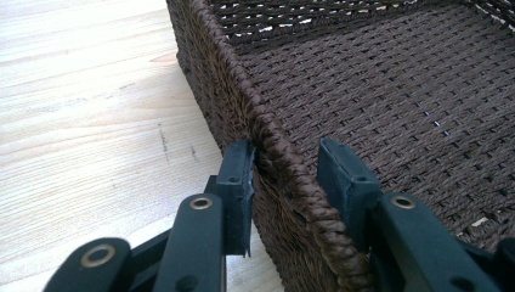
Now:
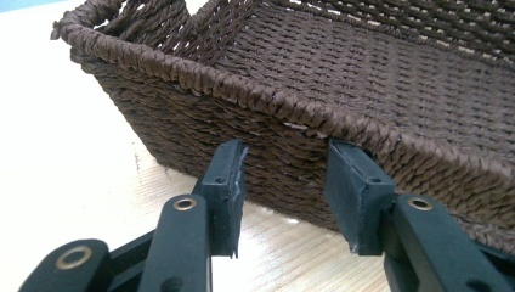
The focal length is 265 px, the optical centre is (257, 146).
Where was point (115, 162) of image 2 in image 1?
[143, 143]
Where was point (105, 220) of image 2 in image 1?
[135, 199]
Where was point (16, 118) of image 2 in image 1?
[40, 95]
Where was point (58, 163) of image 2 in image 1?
[85, 142]
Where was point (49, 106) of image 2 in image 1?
[73, 84]
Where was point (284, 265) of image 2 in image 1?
hidden
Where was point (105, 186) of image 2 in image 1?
[133, 166]
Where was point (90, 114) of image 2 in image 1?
[115, 94]
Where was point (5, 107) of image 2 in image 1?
[29, 83]
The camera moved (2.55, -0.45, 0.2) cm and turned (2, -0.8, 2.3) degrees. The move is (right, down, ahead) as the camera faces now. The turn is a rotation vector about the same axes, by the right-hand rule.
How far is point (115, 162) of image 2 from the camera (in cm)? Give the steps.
In image 1: (143, 143)
Lens distortion: small
With the camera's turn undone = (143, 143) rotated by (-2, 0.8, -2.3) degrees = (147, 157)
Parallax in x = 147 - 115 = 32 px
Pixels from centre = 147 - 257 = -110 px
Depth = (focal length × move right - pixels from centre × move ahead) / parallax = (265 × 2.55 - (-110) × 0.2) / 32 = (675.75 - (-22)) / 32 = 697.75 / 32 = 21.8 cm
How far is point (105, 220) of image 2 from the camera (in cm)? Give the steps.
In image 1: (135, 199)
Lens distortion: small
With the camera's turn undone = (135, 199) rotated by (-2, 0.8, -2.3) degrees = (141, 213)
Parallax in x = 141 - 105 = 36 px
Pixels from centre = 141 - 257 = -116 px
Depth = (focal length × move right - pixels from centre × move ahead) / parallax = (265 × 2.55 - (-116) × 0.2) / 36 = (675.75 - (-23.2)) / 36 = 698.95 / 36 = 19.4 cm
